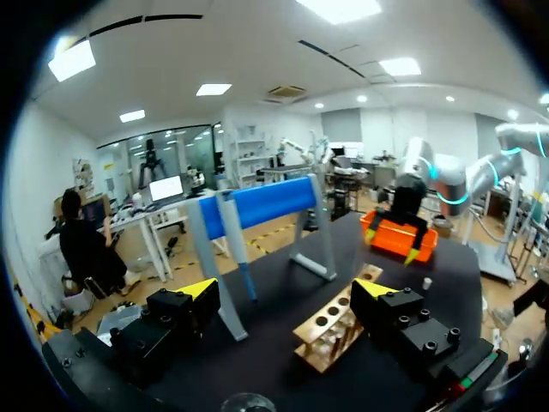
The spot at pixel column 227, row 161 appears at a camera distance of 482 cm.
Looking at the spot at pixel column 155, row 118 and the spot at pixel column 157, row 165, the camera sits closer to the spot at pixel column 157, row 165.
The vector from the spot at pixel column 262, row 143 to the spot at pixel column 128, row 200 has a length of 442 cm.
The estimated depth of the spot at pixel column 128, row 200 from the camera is 392 cm.
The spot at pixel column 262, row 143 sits 492 cm from the camera.
